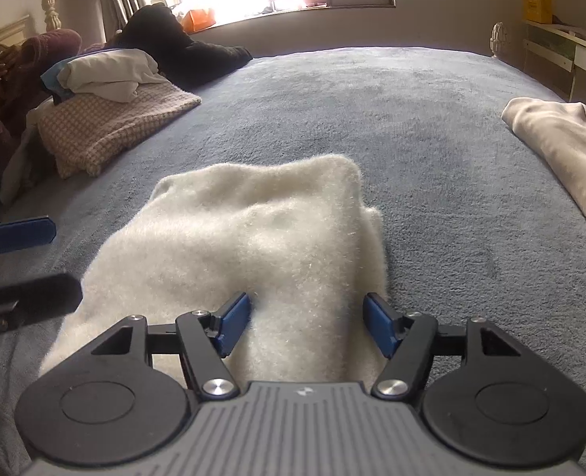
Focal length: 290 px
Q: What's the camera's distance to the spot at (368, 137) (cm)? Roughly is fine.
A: 34
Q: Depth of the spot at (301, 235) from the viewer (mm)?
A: 166
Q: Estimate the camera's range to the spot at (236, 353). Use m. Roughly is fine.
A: 0.13
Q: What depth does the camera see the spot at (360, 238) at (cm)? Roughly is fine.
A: 16
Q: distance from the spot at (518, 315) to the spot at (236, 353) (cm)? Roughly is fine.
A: 18
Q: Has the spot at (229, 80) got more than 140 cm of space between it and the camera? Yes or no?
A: no
